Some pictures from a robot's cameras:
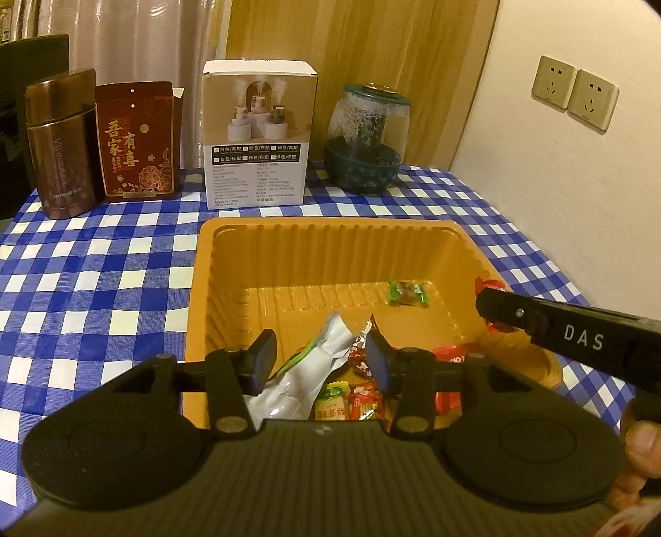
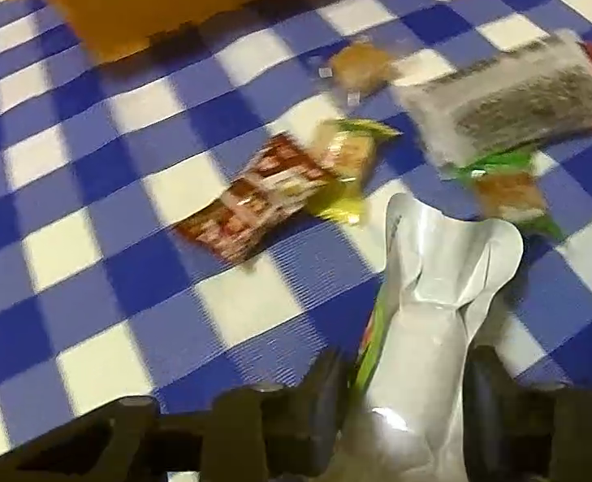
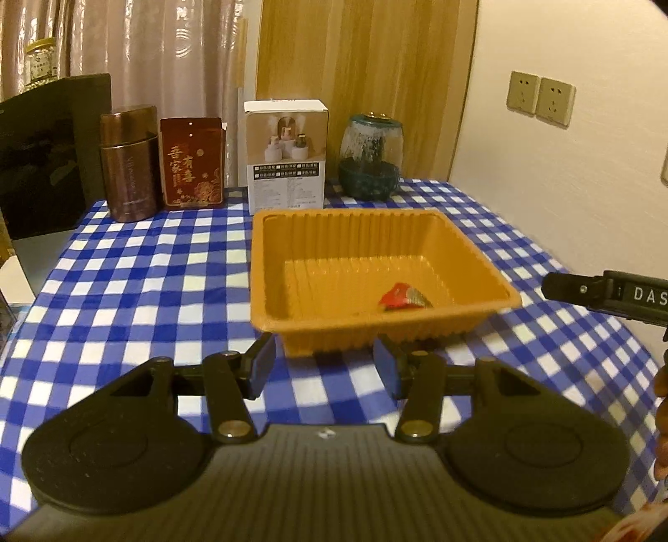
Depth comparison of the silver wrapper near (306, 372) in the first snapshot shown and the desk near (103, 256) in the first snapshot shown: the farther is the desk.
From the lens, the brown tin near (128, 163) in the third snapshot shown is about 41.9 cm away.
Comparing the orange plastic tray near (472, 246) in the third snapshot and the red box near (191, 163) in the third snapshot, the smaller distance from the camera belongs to the orange plastic tray.
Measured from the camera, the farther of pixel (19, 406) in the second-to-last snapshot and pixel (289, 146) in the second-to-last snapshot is pixel (289, 146) in the second-to-last snapshot.
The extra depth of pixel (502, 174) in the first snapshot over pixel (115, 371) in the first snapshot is 33.4 cm.
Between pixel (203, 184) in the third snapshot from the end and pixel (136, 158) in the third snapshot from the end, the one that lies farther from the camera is pixel (203, 184) in the third snapshot from the end.
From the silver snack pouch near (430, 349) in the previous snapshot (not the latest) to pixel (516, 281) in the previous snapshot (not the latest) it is 6.1 cm.
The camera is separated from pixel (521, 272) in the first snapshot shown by 39.8 cm.
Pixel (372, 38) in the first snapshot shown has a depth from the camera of 41.5 cm.
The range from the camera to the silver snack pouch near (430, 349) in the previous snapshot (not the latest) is 14.6 cm.
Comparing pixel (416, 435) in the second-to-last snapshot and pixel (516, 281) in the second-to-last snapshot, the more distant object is pixel (516, 281) in the second-to-last snapshot.
